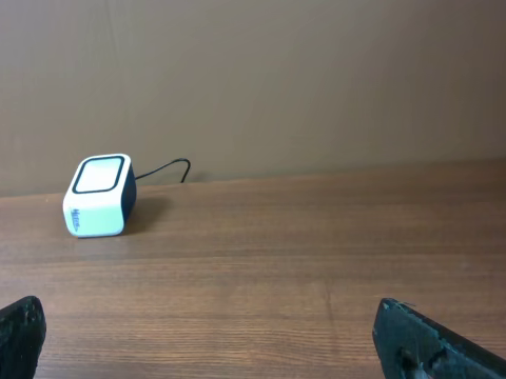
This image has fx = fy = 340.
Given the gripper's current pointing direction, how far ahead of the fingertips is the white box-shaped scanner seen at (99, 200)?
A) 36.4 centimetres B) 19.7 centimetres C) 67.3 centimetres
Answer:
A
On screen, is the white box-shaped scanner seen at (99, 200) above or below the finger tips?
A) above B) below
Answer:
A
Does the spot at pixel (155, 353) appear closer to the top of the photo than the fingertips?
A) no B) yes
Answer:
A
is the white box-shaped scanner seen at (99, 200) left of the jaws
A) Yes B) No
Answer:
A
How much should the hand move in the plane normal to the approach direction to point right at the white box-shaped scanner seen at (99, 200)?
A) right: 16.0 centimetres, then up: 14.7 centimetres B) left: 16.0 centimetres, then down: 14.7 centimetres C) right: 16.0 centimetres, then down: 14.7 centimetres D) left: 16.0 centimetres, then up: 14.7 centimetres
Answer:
B
